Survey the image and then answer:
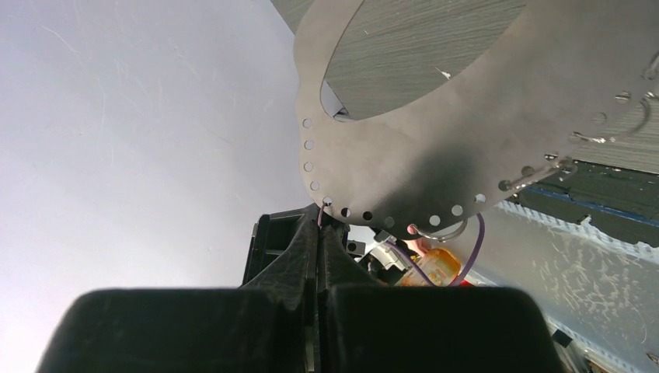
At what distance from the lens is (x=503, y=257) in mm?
614

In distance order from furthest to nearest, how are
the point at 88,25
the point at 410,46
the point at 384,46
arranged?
the point at 88,25, the point at 384,46, the point at 410,46

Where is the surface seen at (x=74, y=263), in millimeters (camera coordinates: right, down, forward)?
(-473, 138, 628)

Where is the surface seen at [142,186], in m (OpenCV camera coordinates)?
(-0.351, -0.007, 0.642)

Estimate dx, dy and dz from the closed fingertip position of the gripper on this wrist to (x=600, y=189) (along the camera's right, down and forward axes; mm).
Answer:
(263, -19, 165)

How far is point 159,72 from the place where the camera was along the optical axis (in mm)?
605

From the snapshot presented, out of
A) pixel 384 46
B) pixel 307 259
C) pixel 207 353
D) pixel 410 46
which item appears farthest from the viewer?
pixel 384 46

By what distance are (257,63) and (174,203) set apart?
0.329 meters

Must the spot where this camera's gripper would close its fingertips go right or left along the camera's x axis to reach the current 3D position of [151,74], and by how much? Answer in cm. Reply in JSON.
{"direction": "left", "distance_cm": 31.0}

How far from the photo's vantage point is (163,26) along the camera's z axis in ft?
1.934

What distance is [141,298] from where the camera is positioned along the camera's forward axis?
0.112 feet

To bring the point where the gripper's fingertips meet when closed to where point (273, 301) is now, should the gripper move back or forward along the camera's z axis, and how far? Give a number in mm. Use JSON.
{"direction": "back", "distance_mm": 108}

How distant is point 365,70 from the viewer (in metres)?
0.494

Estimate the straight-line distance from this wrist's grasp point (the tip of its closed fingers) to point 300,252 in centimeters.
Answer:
4.4

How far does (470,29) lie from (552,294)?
0.493 metres

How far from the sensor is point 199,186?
2.254 feet

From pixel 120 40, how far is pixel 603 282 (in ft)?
2.649

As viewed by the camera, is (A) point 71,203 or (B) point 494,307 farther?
(A) point 71,203

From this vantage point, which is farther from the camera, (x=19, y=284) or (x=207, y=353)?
(x=19, y=284)

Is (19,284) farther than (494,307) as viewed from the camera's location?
Yes

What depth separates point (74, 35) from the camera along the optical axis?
54.1cm

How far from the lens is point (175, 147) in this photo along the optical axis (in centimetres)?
64.9

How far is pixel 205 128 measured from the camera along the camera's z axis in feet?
2.178

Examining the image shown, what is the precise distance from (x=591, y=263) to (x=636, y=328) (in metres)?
0.130

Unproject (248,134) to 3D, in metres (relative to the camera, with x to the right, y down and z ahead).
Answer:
(-0.161, -0.117, 0.702)

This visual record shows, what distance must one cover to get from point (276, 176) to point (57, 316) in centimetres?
50.3

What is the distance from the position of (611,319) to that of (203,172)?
0.724 meters
